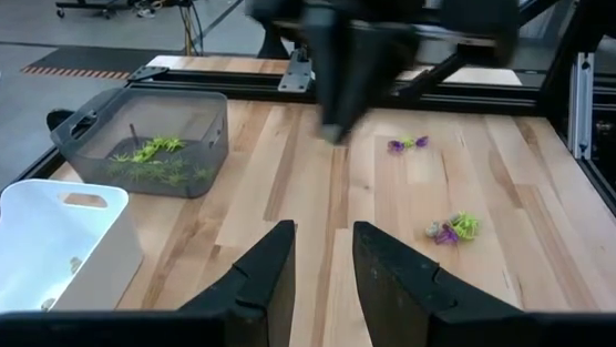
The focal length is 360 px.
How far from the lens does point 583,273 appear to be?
1.208 ft

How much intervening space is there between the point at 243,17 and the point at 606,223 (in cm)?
373.6

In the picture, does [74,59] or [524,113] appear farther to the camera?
[74,59]

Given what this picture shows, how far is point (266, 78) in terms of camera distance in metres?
0.67

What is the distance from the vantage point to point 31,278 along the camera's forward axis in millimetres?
355

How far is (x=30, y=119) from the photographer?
2250 mm

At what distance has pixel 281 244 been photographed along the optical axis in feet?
0.28

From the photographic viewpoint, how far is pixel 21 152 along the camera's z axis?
198.1 cm

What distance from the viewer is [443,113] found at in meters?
0.60

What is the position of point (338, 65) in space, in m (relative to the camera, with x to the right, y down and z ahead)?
(0.021, -0.075, 0.253)

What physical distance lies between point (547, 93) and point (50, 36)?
420.8 centimetres

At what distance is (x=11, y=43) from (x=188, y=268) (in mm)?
4159

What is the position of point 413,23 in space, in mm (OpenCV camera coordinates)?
(67, -95, 230)

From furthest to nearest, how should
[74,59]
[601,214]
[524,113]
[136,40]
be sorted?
[136,40], [74,59], [524,113], [601,214]

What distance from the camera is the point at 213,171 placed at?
46.5 cm

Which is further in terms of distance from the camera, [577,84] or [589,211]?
[577,84]

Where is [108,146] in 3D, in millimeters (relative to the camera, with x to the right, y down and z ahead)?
(-296, -39, 516)

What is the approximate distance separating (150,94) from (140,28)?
11.507ft

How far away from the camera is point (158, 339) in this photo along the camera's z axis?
1.36 inches

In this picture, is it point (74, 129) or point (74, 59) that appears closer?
point (74, 129)

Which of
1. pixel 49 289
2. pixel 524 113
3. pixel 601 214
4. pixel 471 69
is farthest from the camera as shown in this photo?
pixel 471 69

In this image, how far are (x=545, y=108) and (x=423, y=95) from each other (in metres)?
0.19

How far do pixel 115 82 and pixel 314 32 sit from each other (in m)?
2.84
